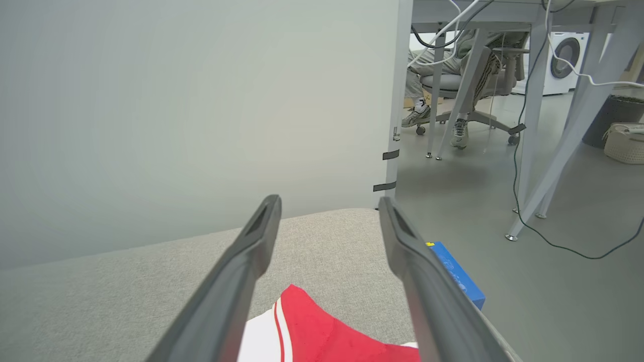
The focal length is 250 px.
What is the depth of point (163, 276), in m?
0.334
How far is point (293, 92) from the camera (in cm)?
52.2
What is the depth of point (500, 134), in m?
1.805
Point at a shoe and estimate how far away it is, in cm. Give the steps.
Position in the image: (459, 139)
Opposite edges: (457, 147), (463, 119)
Size in pixels = sqrt((463 - 457)^2 + (147 - 119)^2) = 29 px
Physical size ≈ 17.0 cm
Depth = focal length * physical size / size in pixels = 250 * 17.0 / 29 = 146.6 cm
